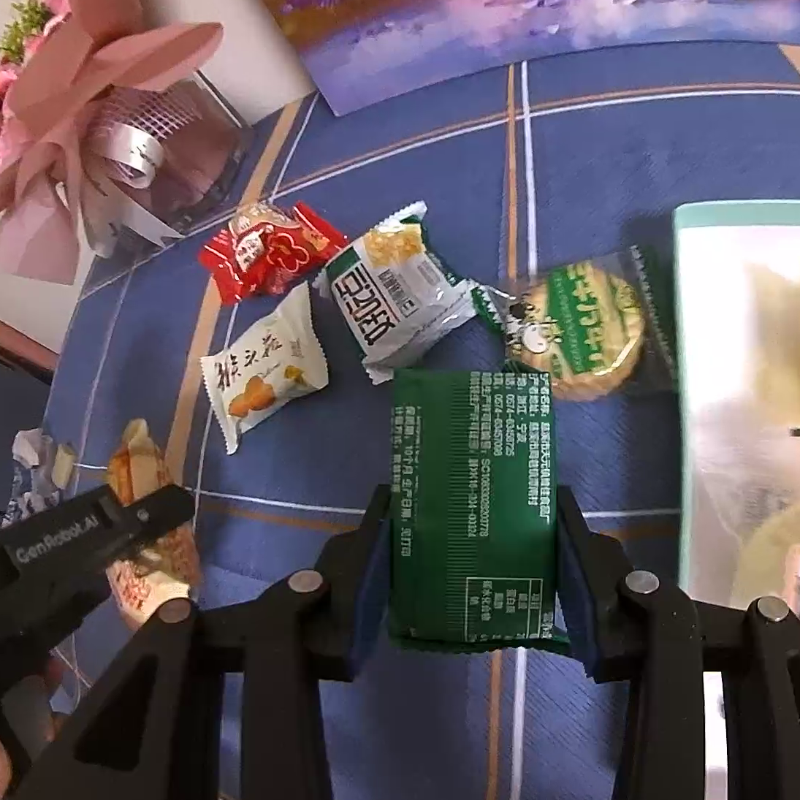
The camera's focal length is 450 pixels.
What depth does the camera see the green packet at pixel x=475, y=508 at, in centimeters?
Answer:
10.3 cm
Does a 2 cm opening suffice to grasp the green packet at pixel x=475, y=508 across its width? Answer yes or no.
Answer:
no
